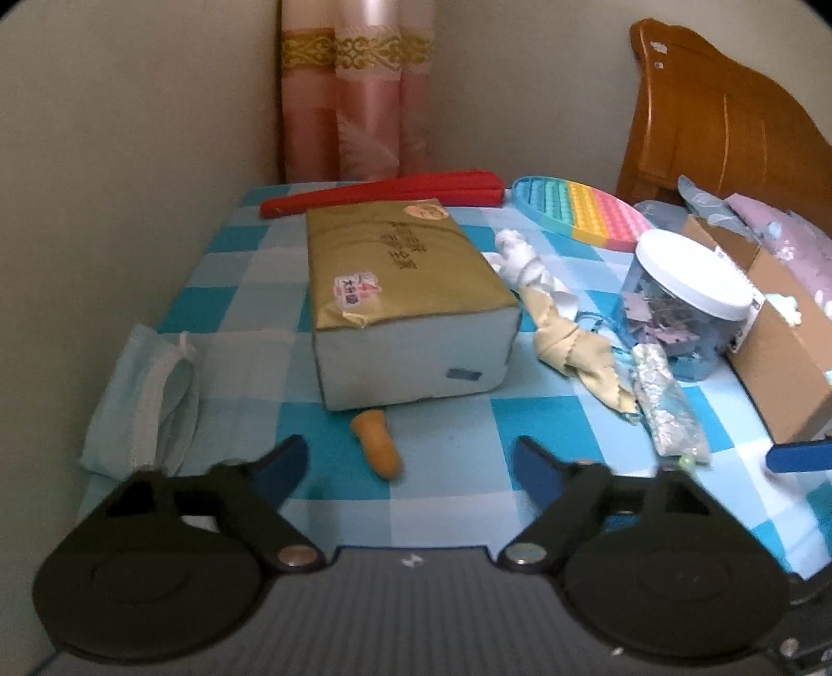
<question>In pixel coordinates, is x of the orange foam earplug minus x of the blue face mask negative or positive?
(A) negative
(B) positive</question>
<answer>(B) positive</answer>
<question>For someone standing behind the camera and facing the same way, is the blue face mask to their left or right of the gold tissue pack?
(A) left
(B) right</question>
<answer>(A) left</answer>
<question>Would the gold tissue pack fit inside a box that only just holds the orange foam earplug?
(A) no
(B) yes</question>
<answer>(A) no</answer>
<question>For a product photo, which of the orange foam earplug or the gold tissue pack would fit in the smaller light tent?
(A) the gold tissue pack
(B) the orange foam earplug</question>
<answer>(B) the orange foam earplug</answer>
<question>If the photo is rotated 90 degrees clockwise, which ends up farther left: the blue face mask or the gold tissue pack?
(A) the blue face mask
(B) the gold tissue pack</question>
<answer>(A) the blue face mask</answer>
